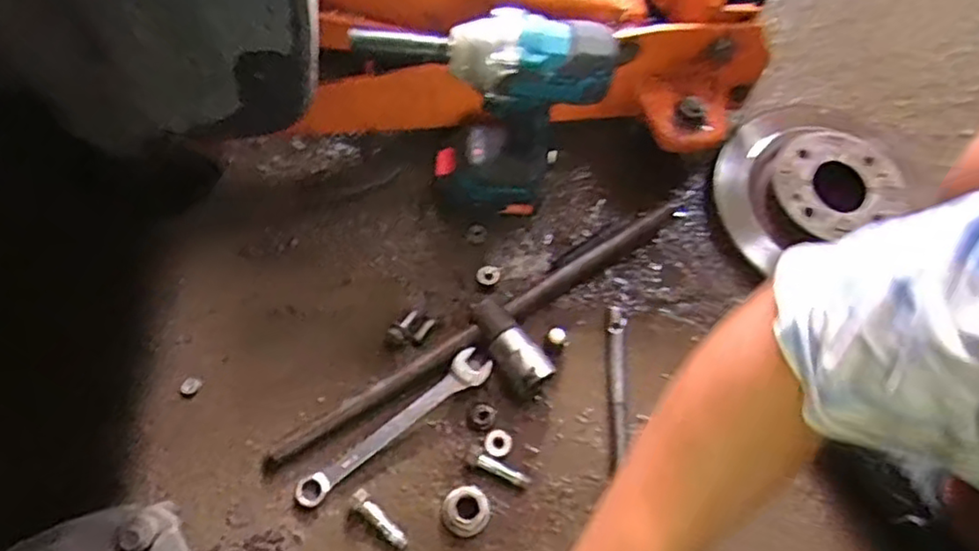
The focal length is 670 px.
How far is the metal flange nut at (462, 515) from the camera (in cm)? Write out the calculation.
Opposite edges: (465, 485), (465, 538)
Actual span across the line of sight ≈ 4.7 cm
Span in pixels = 538 - 485 = 53 px
Distance from the camera = focal length * actual span / span in pixels = 670 * 4.7 / 53 = 59.4 cm
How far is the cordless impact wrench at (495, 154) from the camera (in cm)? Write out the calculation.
Opposite edges: (351, 48), (621, 48)
Actual span across the line of sight ≈ 25.0 cm
Span in pixels = 621 - 351 = 270 px
Distance from the camera = focal length * actual span / span in pixels = 670 * 25.0 / 270 = 62.0 cm
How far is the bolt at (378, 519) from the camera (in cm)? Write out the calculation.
Opposite edges: (352, 495), (405, 548)
Actual span across the line of sight ≈ 6.6 cm
Span in pixels = sqrt((405 - 352)^2 + (548 - 495)^2) = 75 px
Distance from the camera = focal length * actual span / span in pixels = 670 * 6.6 / 75 = 59.0 cm
